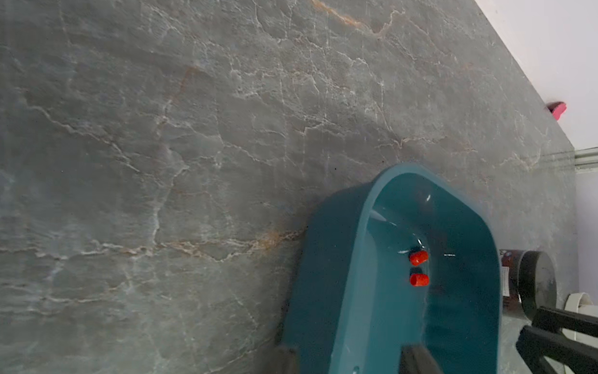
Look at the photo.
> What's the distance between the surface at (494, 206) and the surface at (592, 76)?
Around 344 millimeters.
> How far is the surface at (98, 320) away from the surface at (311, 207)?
Around 125 millimeters.
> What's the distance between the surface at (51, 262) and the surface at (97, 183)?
34 millimeters
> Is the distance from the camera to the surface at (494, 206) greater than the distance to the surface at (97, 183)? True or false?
True.
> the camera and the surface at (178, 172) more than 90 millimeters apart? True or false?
True.
